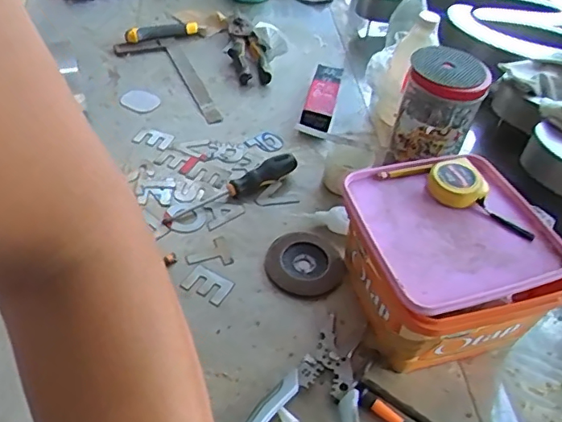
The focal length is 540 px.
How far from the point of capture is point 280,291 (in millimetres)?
646

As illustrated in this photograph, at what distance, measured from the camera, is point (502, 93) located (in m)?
0.931

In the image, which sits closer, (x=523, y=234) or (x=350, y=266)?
(x=523, y=234)

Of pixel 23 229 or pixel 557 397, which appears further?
pixel 557 397

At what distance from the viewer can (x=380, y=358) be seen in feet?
1.959

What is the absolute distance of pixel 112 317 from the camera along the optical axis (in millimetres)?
226

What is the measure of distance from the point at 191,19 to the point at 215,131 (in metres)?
0.295

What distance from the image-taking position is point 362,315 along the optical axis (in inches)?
24.86

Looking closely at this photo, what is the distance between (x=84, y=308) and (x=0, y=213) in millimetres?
51

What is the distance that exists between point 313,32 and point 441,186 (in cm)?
61.0

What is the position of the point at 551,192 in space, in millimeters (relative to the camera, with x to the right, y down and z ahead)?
(409, -29, 817)

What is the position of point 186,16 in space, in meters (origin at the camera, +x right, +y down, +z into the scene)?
(-0.180, -0.370, 1.032)

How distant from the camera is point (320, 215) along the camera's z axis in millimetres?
709

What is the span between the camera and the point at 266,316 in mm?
614

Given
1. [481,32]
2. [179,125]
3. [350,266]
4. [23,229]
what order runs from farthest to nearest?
[481,32] → [179,125] → [350,266] → [23,229]

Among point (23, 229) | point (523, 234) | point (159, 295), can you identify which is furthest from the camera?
point (523, 234)

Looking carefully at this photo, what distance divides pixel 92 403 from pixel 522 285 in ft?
1.393

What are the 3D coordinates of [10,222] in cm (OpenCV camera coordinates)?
(-10.2, 0.4, 20.4)

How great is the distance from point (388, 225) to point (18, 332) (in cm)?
39.7

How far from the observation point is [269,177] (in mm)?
754

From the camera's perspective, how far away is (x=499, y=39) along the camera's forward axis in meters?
0.977

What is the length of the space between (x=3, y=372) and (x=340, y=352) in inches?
13.56

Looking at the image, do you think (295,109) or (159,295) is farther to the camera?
(295,109)
